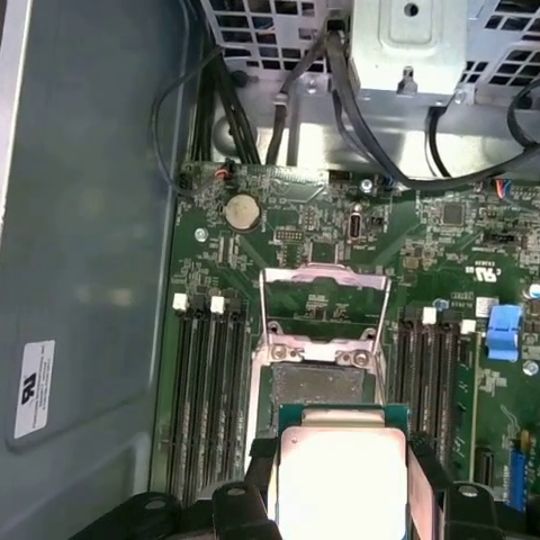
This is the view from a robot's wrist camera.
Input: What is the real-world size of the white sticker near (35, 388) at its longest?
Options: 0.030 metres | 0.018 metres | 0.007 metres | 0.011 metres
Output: 0.030 metres
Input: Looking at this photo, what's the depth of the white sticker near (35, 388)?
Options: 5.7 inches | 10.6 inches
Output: 5.7 inches
